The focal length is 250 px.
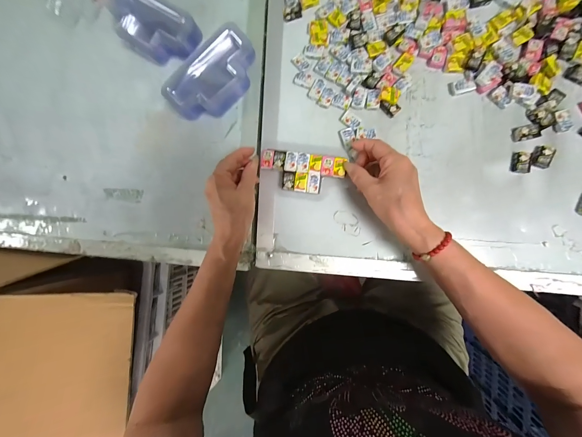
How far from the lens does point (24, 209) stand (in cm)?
43.5

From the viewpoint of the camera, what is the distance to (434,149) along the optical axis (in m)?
0.337

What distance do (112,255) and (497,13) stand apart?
2.136ft

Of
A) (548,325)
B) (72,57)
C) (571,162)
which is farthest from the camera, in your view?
(72,57)

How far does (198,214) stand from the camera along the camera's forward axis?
0.387 metres

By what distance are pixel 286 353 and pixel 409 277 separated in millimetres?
236

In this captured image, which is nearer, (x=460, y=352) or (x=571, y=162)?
(x=571, y=162)

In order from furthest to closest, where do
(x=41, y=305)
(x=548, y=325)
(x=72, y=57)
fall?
1. (x=72, y=57)
2. (x=41, y=305)
3. (x=548, y=325)

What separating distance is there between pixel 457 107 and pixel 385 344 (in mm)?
364

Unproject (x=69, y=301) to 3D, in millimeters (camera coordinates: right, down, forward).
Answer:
(-385, 144, 432)

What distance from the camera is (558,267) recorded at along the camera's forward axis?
1.033 ft

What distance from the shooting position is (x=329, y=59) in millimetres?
351

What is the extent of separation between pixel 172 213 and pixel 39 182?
0.838 feet

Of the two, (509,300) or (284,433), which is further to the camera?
(284,433)

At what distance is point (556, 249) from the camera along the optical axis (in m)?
0.317

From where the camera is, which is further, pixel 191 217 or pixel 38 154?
pixel 38 154

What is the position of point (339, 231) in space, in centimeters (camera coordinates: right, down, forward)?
(6.8, 1.9, 35.2)

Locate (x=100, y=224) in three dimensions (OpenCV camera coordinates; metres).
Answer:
(-0.318, 0.011, 0.415)

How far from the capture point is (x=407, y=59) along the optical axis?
13.32 inches

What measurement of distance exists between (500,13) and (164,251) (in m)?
0.572

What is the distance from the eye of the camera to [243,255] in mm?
364

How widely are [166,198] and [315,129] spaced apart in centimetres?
25.5

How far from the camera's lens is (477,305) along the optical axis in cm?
24.9
